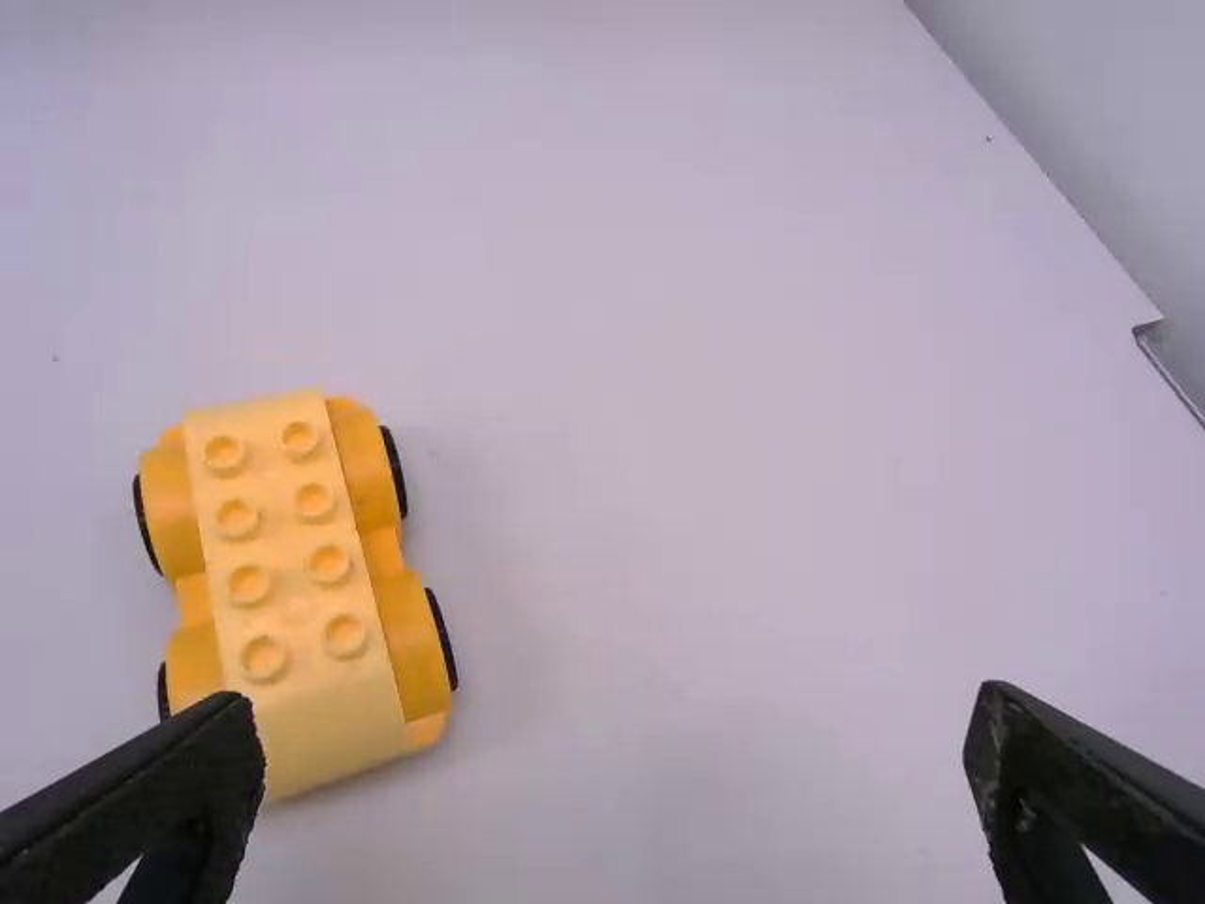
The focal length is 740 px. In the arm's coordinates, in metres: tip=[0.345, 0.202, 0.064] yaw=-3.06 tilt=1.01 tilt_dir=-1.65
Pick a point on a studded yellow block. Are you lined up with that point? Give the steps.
Studded yellow block: at (270, 513)
Where the gripper would land if lowered vertically: (510, 811)
Offset right in the picture ~ -0.061 m
Offset up in the picture ~ 0.054 m
Picture right, in the arm's axes = (cos(yaw), sin(yaw)) = (cos(-3.06), sin(-3.06)) = (-0.997, -0.082)
Picture up, in the arm's axes = (-sin(yaw), cos(yaw)) = (0.082, -0.997)
Move = offset right * picture right + offset up * picture up = -0.061 * (-0.997, -0.082) + 0.054 * (0.082, -0.997) = (0.065, -0.049) m
New position = tip + move = (0.345, 0.202) + (0.065, -0.049) = (0.410, 0.153) m
Length of the move = sqrt(0.065**2 + (-0.049)**2) = 0.081 m
Lined up (within 0.02 m)? 0.081 >= 0.02, so no
